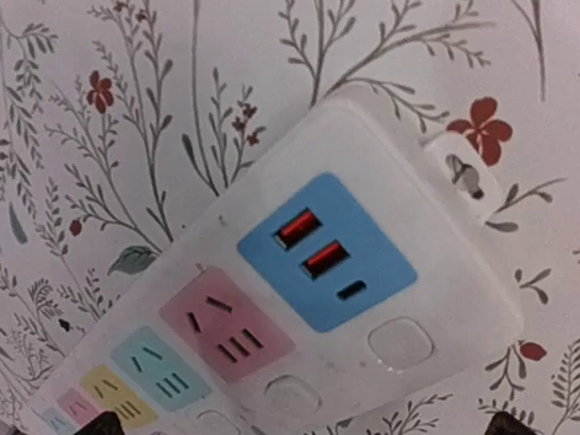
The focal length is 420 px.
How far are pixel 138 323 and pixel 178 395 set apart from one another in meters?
0.033

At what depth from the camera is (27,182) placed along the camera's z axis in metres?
0.169

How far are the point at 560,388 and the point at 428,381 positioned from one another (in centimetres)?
7.0

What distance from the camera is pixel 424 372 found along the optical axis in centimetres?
10.5

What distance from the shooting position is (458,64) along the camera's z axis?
9.9 cm

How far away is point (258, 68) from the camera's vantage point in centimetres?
11.7

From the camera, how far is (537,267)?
4.46 inches

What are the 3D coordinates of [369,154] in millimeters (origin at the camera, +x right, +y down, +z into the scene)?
(17, -13, 87)

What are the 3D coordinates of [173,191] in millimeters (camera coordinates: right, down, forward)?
(-41, -9, 144)

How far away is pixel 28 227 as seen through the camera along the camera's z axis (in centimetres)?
18.1

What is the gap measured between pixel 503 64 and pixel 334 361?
0.093 metres

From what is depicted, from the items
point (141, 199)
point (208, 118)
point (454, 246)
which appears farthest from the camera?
point (141, 199)

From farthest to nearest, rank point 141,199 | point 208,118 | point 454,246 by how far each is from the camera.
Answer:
point 141,199 > point 208,118 > point 454,246

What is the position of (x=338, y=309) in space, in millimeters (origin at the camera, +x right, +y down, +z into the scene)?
(12, 23, 105)

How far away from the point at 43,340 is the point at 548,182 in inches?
10.60

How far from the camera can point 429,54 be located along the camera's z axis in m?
0.101

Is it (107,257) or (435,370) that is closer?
(435,370)

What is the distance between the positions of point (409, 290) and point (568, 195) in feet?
0.186

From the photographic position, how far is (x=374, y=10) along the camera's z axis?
101 millimetres

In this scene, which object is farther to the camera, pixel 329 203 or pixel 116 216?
pixel 116 216

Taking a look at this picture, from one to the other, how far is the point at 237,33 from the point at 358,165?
0.191ft

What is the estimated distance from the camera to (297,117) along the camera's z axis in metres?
0.119

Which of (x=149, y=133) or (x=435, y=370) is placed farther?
(x=149, y=133)
